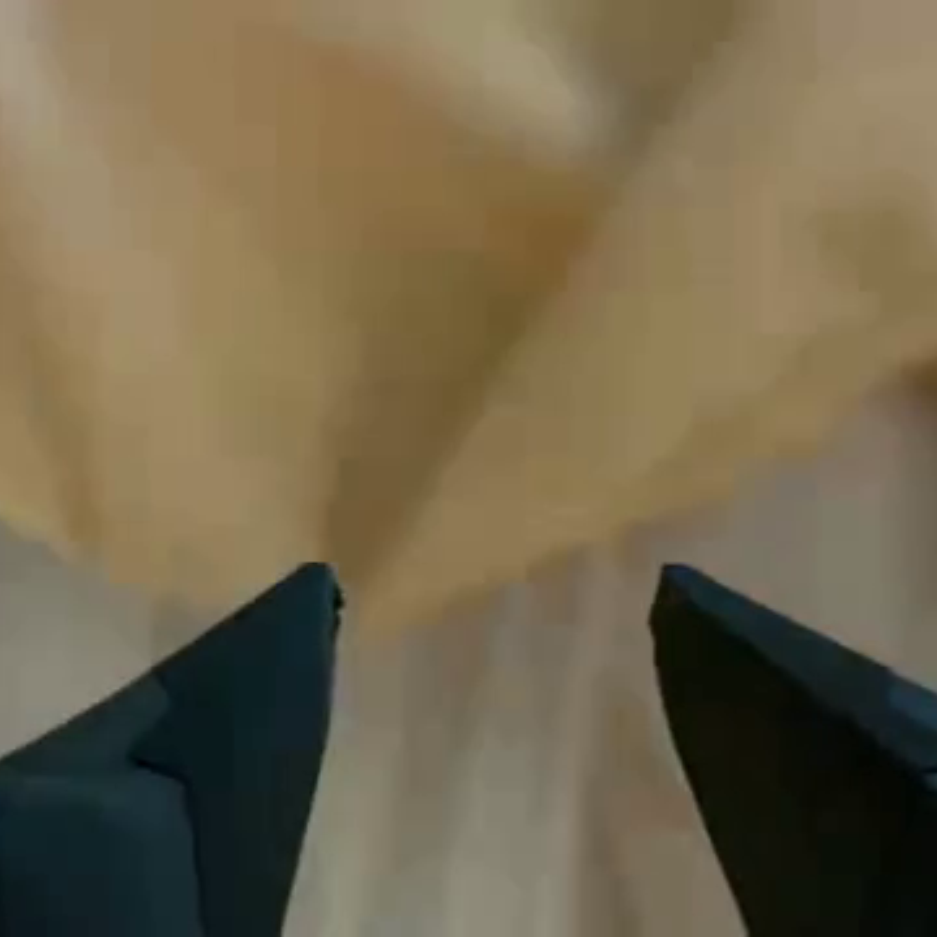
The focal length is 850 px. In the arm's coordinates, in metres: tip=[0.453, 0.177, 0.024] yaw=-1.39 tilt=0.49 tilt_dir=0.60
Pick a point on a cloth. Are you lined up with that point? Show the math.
Cloth: at (389, 287)
Where the gripper would land: (559, 592)
Error right in the picture ≈ -0.034 m
Error up in the picture ≈ 0.063 m
Picture right, in the arm's axes = (cos(yaw), sin(yaw)) = (cos(-1.39), sin(-1.39)) = (0.180, -0.984)
Picture up, in the arm's axes = (-sin(yaw), cos(yaw)) = (0.984, 0.180)
Move = error right × picture right + error up × picture up = -0.034 × (0.180, -0.984) + 0.063 × (0.984, 0.180) = (0.056, 0.045) m
New position = tip + move = (0.453, 0.177) + (0.056, 0.045) = (0.509, 0.222) m
Length of the move = √(0.056² + 0.045²) = 0.072 m
Lined up (within 0.02 m)? 0.072 ≥ 0.02, so no
